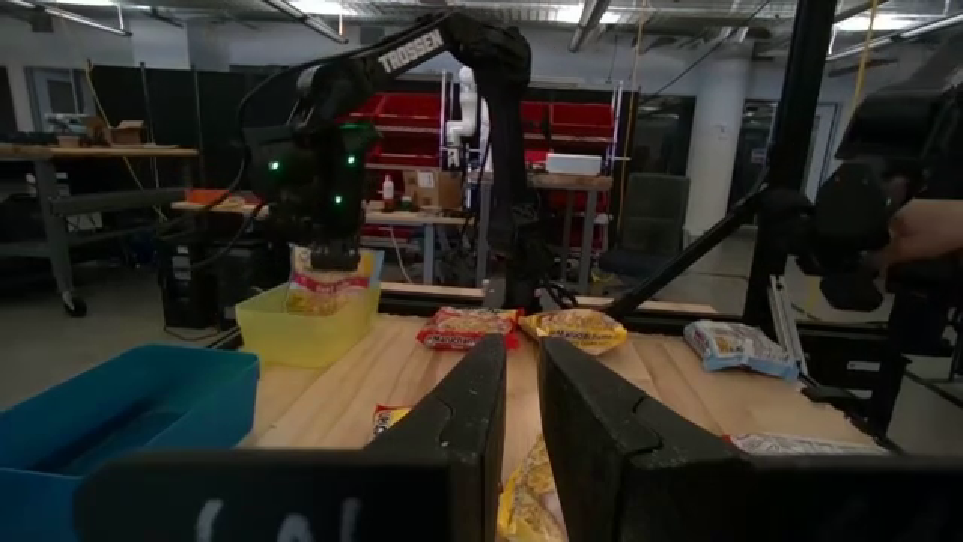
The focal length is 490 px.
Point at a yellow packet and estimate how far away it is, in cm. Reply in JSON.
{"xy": [587, 325], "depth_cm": 65.0}
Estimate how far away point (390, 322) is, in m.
0.75
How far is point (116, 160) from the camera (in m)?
3.56
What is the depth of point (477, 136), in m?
2.69
